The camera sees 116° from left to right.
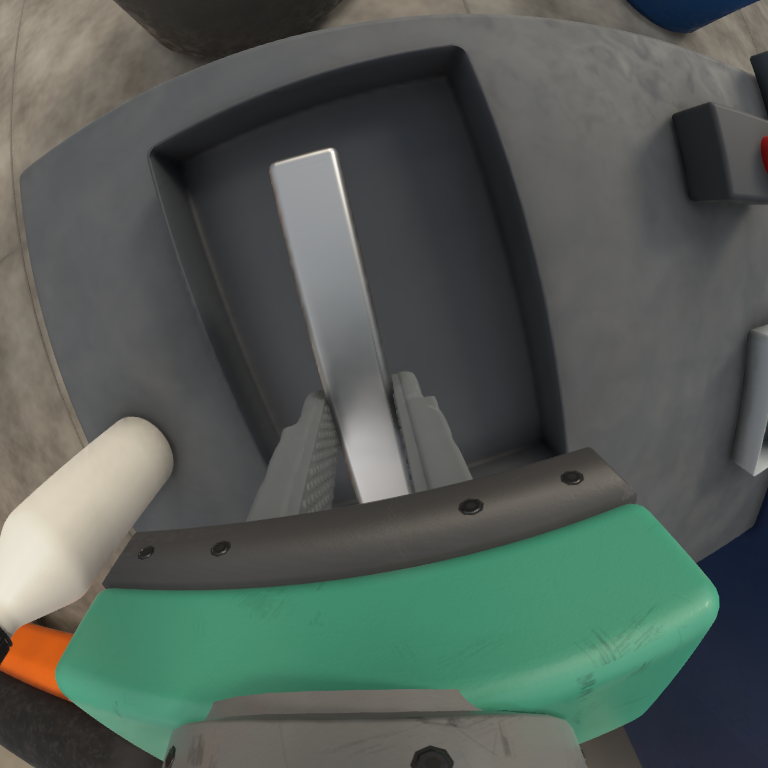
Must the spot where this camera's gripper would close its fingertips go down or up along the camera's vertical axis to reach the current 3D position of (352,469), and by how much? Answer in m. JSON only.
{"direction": "down", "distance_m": 0.031}

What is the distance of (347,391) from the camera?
16.5 centimetres

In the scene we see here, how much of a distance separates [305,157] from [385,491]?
15.6cm

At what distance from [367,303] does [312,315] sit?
0.076ft

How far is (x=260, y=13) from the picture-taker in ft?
1.771

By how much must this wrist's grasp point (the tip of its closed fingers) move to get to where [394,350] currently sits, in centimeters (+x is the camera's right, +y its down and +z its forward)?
(1.7, -3.5, 9.9)

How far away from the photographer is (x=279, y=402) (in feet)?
0.959

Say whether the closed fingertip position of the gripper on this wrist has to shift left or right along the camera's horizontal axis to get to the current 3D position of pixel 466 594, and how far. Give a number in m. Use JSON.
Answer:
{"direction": "right", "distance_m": 0.021}

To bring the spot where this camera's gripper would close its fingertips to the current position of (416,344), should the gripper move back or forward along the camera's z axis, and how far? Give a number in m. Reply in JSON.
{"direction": "forward", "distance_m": 0.098}

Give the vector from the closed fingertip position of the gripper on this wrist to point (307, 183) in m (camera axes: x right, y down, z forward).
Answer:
(-0.021, -0.090, -0.049)

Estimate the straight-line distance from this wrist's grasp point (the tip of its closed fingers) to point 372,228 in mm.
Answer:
139

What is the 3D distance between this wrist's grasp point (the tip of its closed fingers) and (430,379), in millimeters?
118

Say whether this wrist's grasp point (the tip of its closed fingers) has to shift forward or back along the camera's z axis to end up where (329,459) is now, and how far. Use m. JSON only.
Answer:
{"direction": "back", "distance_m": 0.037}

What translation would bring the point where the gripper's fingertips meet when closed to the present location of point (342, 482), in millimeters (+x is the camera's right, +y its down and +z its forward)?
(-26, 75, 133)

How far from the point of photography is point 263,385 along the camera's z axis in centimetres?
28.7

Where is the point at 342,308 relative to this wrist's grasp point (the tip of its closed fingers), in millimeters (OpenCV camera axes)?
(-8, -41, -32)

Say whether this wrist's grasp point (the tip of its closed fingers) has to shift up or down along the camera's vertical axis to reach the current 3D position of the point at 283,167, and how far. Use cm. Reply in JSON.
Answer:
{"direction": "up", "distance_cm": 9.7}

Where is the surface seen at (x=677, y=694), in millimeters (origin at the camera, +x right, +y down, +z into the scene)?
(799, 846, 559)

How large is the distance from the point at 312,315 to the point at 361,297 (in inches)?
0.85

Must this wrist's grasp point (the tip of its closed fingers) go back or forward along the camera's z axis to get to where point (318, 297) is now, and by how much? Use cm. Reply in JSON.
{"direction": "back", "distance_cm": 3.4}
